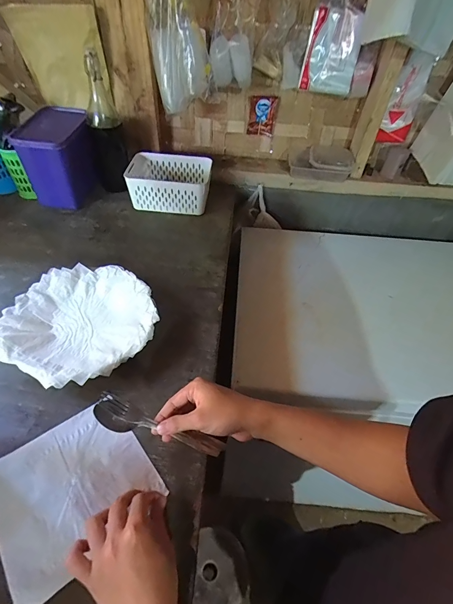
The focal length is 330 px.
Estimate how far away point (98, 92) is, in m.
0.74
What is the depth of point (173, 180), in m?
0.82
